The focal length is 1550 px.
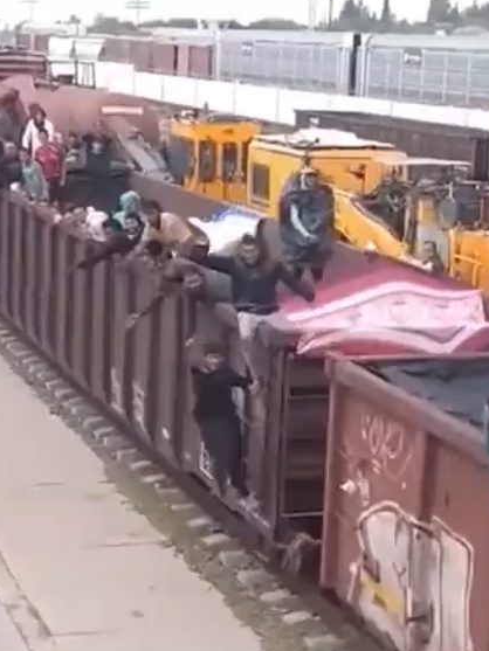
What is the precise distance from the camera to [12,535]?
11380 millimetres

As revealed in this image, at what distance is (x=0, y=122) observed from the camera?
22308mm

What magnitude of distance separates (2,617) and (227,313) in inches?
95.3

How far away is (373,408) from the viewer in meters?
8.09

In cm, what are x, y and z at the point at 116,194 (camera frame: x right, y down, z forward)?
(-155, -158, 1865)

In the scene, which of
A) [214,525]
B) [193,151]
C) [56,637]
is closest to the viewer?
[56,637]

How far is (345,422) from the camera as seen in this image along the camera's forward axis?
27.7ft

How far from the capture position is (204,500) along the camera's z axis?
12.1m

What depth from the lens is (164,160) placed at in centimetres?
2557

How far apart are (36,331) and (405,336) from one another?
781 cm

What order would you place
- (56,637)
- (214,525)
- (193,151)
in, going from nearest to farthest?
(56,637)
(214,525)
(193,151)

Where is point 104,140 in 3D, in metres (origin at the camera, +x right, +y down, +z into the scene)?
(-1.75, -2.32, 19.34)

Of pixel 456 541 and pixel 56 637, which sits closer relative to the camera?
pixel 456 541

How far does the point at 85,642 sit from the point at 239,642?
3.06ft

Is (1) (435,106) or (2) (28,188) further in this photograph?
(1) (435,106)

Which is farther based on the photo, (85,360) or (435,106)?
(435,106)

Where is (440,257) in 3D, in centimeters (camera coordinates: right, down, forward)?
(240, -83, 1897)

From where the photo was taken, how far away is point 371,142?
25.9 metres

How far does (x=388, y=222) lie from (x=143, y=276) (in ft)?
28.8

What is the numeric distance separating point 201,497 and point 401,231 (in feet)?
29.5

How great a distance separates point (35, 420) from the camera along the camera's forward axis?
49.4 ft

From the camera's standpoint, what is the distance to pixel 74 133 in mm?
23395

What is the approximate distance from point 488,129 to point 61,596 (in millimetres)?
26340
